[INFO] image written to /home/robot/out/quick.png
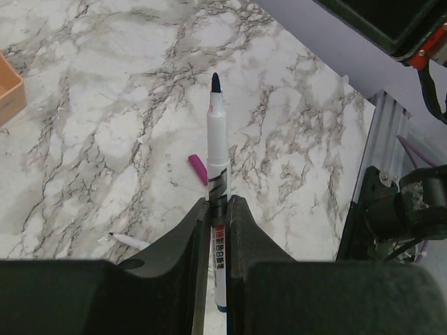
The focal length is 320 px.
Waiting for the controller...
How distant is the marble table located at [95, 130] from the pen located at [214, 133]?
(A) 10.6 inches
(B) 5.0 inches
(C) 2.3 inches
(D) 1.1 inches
(A) 10.6 inches
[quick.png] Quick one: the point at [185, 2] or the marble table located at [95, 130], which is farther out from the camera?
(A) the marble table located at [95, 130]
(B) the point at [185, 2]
(B) the point at [185, 2]
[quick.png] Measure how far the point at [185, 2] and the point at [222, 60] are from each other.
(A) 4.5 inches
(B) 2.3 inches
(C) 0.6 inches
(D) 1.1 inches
(A) 4.5 inches
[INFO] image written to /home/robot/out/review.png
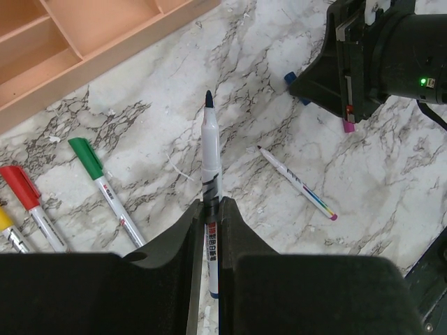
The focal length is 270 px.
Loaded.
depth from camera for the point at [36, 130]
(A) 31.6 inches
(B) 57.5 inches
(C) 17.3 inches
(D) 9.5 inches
(D) 9.5 inches
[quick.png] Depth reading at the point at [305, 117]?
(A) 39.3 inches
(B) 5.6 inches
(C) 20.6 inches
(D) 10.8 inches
(C) 20.6 inches
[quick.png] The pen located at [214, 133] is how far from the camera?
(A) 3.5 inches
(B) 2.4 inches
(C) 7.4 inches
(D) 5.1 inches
(D) 5.1 inches
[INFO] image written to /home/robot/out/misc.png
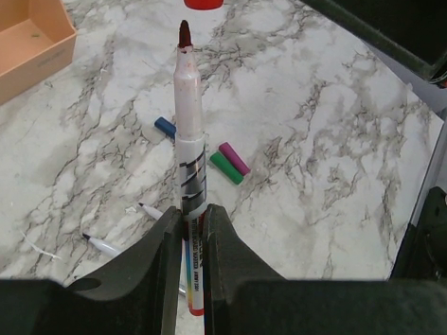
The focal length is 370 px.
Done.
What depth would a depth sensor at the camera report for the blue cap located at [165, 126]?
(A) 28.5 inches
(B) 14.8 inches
(B) 14.8 inches
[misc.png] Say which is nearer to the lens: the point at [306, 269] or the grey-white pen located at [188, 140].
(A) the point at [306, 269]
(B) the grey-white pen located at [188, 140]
(B) the grey-white pen located at [188, 140]
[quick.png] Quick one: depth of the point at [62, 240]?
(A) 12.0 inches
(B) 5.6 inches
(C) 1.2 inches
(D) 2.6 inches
(A) 12.0 inches
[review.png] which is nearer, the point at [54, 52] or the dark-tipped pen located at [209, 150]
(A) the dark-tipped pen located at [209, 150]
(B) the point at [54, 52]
(A) the dark-tipped pen located at [209, 150]
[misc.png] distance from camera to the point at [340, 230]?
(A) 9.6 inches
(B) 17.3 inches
(B) 17.3 inches
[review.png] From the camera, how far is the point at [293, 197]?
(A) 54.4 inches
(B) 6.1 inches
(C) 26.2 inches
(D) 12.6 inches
(D) 12.6 inches
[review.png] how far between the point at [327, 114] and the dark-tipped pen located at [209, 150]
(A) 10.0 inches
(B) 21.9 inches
(A) 10.0 inches
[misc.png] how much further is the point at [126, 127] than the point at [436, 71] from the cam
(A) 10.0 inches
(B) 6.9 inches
(A) 10.0 inches
